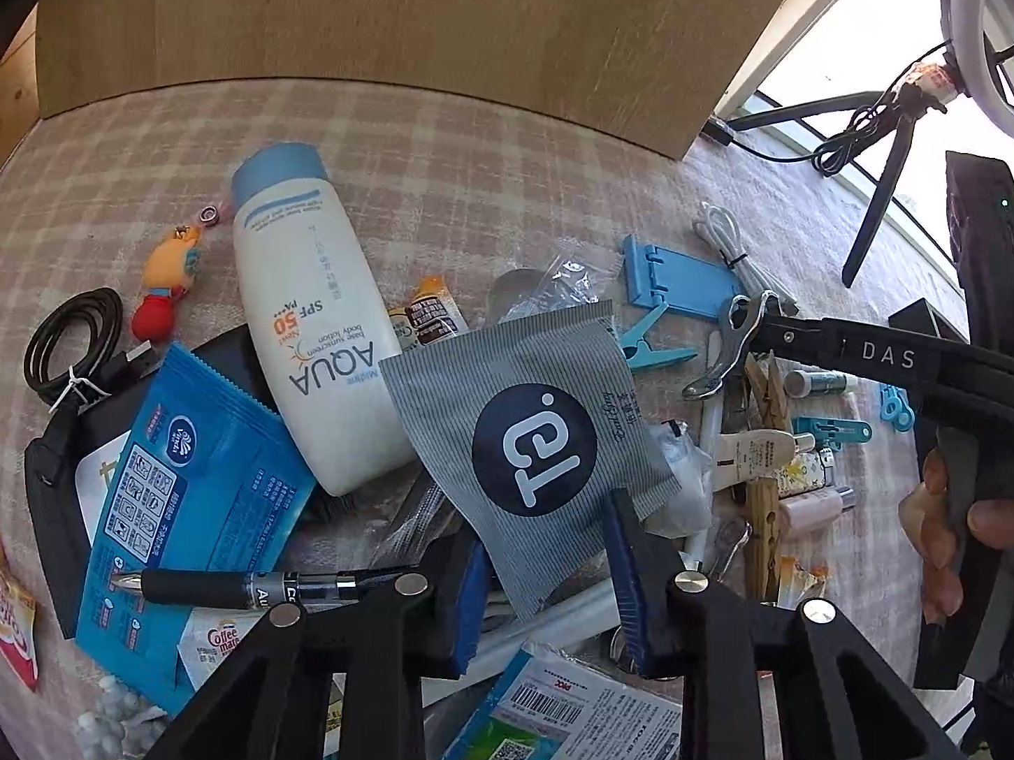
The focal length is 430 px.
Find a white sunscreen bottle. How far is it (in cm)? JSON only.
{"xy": [307, 335], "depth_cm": 11.2}
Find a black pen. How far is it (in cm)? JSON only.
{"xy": [229, 590], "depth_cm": 8.6}
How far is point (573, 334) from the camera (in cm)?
11.7
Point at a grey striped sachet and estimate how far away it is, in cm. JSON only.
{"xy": [532, 433], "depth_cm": 11.1}
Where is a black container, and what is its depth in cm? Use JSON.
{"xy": [915, 318], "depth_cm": 28.6}
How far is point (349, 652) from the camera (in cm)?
6.0
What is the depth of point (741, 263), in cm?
22.0
